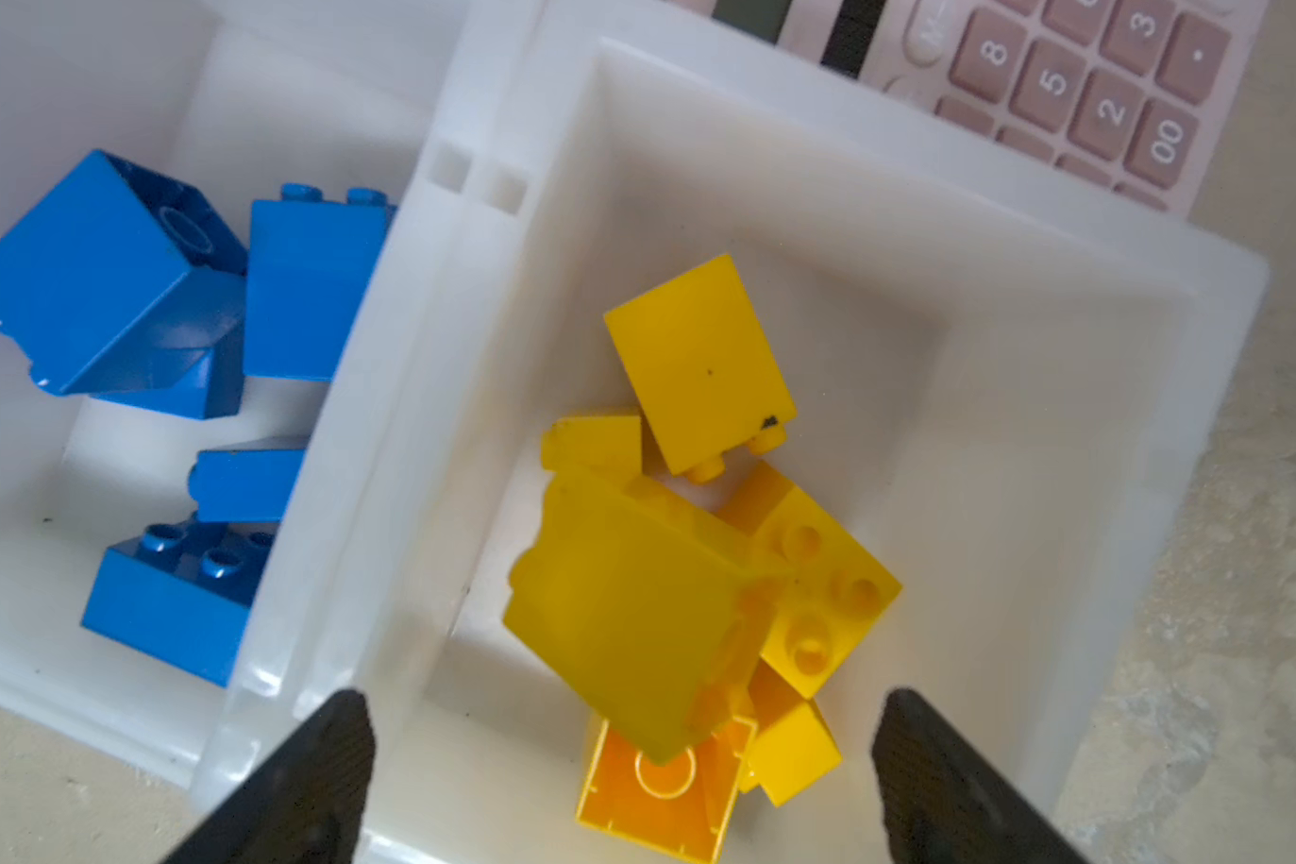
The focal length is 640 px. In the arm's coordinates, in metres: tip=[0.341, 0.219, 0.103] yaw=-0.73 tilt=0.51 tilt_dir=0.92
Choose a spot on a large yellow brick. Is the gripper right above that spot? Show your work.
Large yellow brick: at (631, 609)
Spot straight below the gripper: (621, 696)
Offset right in the image: about 0.002 m
Offset up in the image: about 0.013 m
Image right, in the arm's axes = (cos(yaw), sin(yaw)) = (cos(-0.73), sin(-0.73)) = (0.745, -0.667)
Image up, in the arm's axes = (-sin(yaw), cos(yaw)) = (0.667, 0.745)
Move = offset right * image right + offset up * image up = 0.002 * (0.745, -0.667) + 0.013 * (0.667, 0.745) = (0.010, 0.008) m
New position = tip + move = (0.341, 0.219) + (0.010, 0.008) = (0.351, 0.227) m
Distance to move = sqrt(0.010^2 + 0.008^2) = 0.013 m
Lined up (within 0.02 m)? 0.013 < 0.02, so yes
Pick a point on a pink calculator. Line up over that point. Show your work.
Pink calculator: at (1103, 11)
Spot straight below the gripper: (621, 696)
Offset right in the image: about 0.117 m
Offset up in the image: about 0.136 m
Image right, in the arm's axes = (cos(yaw), sin(yaw)) = (cos(-0.73), sin(-0.73)) = (0.745, -0.667)
Image up, in the arm's axes = (-sin(yaw), cos(yaw)) = (0.667, 0.745)
Move = offset right * image right + offset up * image up = 0.117 * (0.745, -0.667) + 0.136 * (0.667, 0.745) = (0.178, 0.023) m
New position = tip + move = (0.341, 0.219) + (0.178, 0.023) = (0.519, 0.242) m
Distance to move = sqrt(0.178^2 + 0.023^2) = 0.179 m
Lined up before the move (within 0.02 m)? 0.179 >= 0.02, so no
